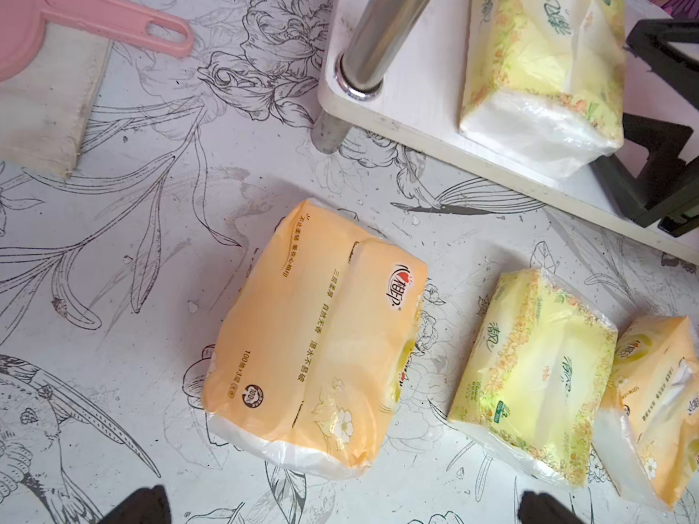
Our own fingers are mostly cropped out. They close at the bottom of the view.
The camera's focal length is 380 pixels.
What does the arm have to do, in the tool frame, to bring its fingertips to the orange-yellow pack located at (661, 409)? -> right: 0.258 metres, down: 0.125 metres, forward: 0.173 metres
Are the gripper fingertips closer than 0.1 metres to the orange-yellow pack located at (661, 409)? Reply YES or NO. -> NO
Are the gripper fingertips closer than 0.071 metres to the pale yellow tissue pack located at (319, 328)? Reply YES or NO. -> NO
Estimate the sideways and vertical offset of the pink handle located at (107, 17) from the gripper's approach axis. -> left: 0.146 metres, up: 0.129 metres
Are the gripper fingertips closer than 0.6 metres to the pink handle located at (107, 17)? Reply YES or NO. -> YES
